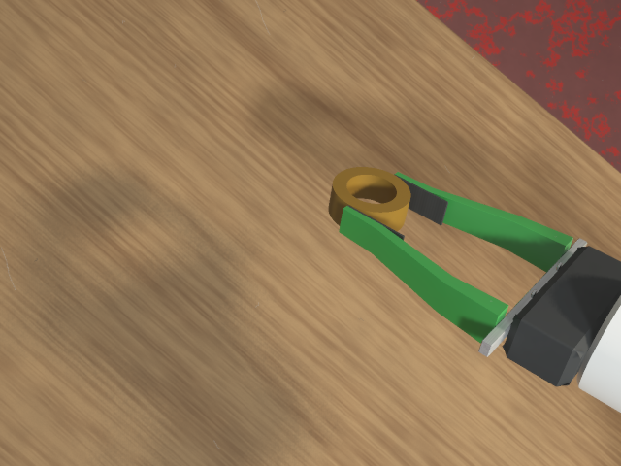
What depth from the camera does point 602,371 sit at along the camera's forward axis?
0.42m

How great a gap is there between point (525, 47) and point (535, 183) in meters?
1.16

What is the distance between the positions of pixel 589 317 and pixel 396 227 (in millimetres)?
131

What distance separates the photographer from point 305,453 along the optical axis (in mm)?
658

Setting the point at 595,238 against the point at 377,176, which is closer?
the point at 377,176

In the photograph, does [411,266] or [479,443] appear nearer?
[411,266]

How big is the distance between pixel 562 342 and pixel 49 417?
1.318 ft

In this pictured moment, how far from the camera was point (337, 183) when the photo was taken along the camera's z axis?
51.8 cm

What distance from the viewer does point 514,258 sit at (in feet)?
2.39

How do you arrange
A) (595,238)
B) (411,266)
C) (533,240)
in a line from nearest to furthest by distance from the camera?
(411,266)
(533,240)
(595,238)

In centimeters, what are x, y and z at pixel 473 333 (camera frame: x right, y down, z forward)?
(8.9, 5.5, 45.0)

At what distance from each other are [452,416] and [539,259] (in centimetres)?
22.6

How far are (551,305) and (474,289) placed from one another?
0.135ft

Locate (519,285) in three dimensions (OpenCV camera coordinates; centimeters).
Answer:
(18.4, 4.6, 72.3)

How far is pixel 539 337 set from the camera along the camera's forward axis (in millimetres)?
426

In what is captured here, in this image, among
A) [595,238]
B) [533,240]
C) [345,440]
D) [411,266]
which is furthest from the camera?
[595,238]

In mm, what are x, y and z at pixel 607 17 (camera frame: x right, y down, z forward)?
(676, -489, 1871)

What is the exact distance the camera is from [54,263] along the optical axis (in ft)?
2.17

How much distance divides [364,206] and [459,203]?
63 millimetres

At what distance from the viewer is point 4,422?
2.055 feet

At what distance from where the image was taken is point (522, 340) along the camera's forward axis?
0.43 m

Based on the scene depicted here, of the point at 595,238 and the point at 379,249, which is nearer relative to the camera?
the point at 379,249

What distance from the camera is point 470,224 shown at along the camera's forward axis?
0.52 m
